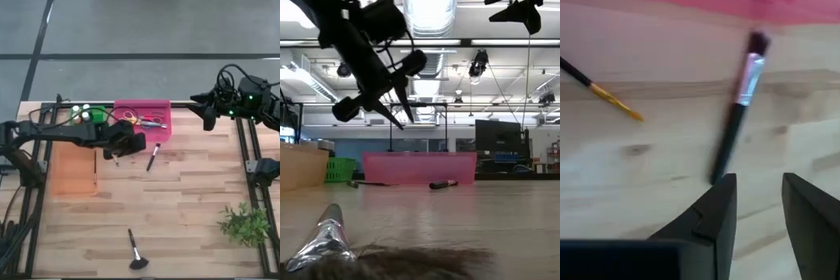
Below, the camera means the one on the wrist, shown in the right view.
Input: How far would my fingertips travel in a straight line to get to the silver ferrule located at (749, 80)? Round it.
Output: 14 centimeters
